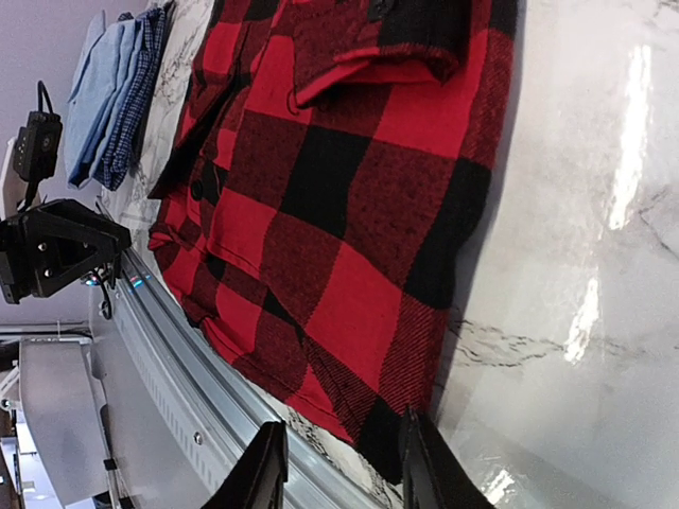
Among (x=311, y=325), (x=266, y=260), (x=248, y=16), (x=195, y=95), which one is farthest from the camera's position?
(x=195, y=95)

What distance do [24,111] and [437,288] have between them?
775mm

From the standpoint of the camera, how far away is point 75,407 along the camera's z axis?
0.520 m

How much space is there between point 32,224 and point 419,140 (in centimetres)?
27.1

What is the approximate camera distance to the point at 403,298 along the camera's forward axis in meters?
0.101

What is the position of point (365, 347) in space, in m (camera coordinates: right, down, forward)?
(0.011, 0.031, 0.116)

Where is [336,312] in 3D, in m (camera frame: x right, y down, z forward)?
(0.002, 0.021, 0.128)

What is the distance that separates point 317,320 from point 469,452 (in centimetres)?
7.1

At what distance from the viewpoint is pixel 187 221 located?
23.1 centimetres

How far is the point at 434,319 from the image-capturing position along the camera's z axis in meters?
0.093

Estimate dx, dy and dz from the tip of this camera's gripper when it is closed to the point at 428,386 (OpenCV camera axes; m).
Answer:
(0.027, -0.013, 0.005)

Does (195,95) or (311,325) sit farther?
(195,95)

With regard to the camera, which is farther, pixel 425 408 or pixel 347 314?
pixel 347 314

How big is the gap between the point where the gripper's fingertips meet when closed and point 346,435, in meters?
0.034

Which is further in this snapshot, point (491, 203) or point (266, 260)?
point (266, 260)

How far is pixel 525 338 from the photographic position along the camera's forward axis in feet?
0.292

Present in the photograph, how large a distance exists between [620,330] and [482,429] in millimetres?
50

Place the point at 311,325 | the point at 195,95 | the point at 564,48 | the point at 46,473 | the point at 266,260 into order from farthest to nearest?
the point at 46,473
the point at 195,95
the point at 266,260
the point at 311,325
the point at 564,48

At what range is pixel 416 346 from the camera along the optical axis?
0.097 m

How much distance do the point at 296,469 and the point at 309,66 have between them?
0.585 ft

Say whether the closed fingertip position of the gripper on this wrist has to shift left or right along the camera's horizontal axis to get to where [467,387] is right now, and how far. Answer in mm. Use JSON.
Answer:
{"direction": "right", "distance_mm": 40}

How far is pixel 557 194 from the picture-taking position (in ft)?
0.276

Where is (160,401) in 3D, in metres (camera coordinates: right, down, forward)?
(-0.162, 0.142, 0.303)

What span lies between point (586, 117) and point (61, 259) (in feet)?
1.088

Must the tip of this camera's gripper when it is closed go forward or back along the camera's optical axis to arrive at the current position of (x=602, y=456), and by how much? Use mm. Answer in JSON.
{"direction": "back", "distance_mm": 26}

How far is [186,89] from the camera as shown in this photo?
0.928 feet

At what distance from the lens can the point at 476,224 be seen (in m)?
0.095
